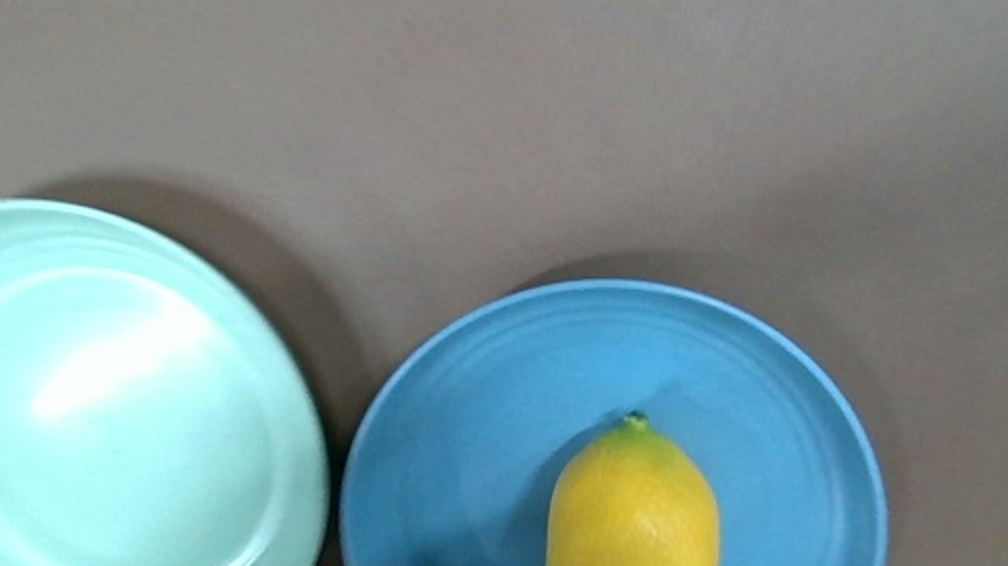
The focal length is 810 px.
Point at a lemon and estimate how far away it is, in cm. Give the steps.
Pixel: (634, 519)
Edge pixels: (548, 543), (719, 543)
Size in pixels = 719 - 548 = 171 px
Actual size ~ 5.8 cm
Depth = focal length * actual size / size in pixels = 810 * 5.8 / 171 = 27.5 cm
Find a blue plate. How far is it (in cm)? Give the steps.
Pixel: (467, 438)
Edge pixels: (342, 523), (886, 523)
Size in pixels = 886 - 342 = 544 px
Actual size ~ 20.3 cm
Depth = focal length * actual size / size in pixels = 810 * 20.3 / 544 = 30.2 cm
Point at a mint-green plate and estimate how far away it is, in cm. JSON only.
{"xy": [111, 467], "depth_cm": 32.7}
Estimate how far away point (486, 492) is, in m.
0.321
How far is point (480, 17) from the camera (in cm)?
28.1
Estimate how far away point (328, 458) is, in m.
0.328
